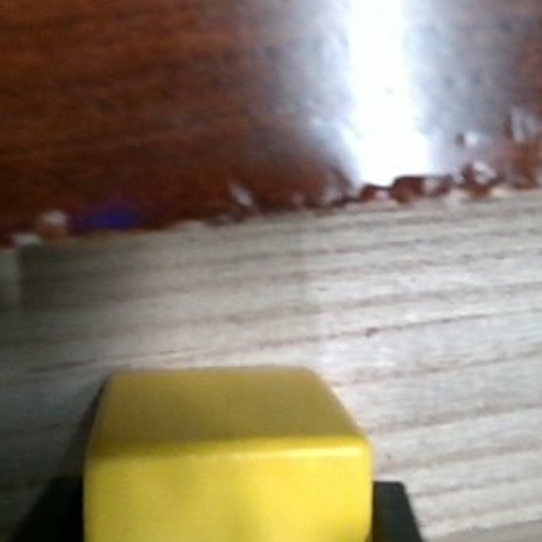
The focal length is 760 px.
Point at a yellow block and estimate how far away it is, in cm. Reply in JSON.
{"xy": [229, 474], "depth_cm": 13.2}
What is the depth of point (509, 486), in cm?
18.8
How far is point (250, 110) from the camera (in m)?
0.084
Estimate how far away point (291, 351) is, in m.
0.175
